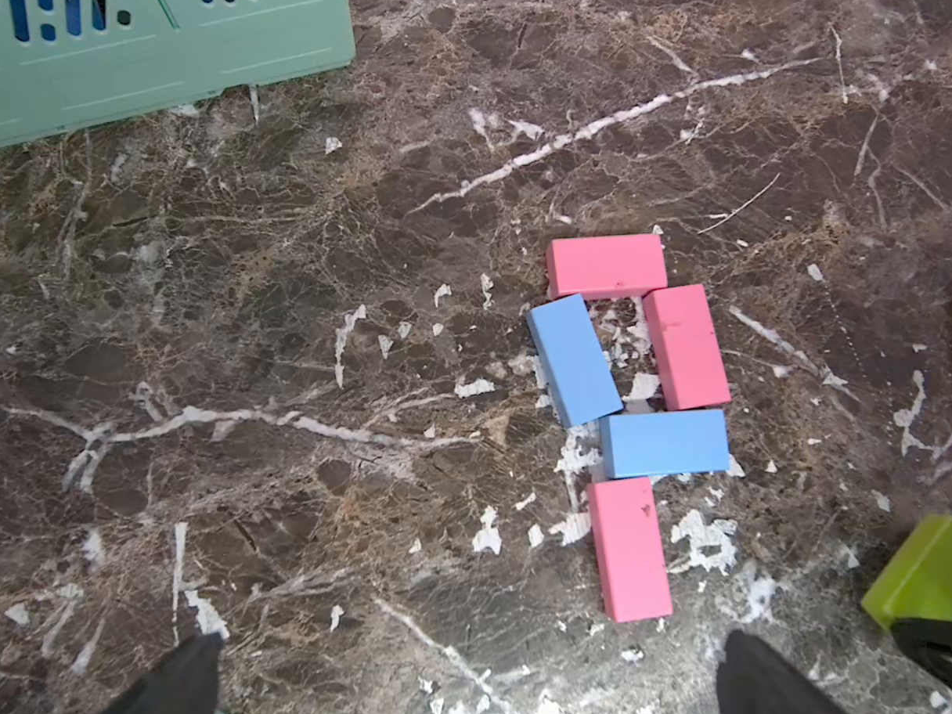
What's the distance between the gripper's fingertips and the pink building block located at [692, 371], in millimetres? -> Roughly 213mm.
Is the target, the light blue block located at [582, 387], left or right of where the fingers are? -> That's right.
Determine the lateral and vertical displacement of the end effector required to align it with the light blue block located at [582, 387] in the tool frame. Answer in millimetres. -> Shift 57mm to the right and 40mm down.
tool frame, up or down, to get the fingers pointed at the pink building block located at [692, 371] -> Go down.
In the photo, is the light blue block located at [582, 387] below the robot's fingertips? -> No.
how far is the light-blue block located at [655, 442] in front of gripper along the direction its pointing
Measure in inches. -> Estimated 6.0in.
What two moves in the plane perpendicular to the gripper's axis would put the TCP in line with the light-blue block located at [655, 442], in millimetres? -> It's 92mm to the right and 61mm down in the gripper's frame.
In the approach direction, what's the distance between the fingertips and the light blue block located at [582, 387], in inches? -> About 6.6in along the axis.
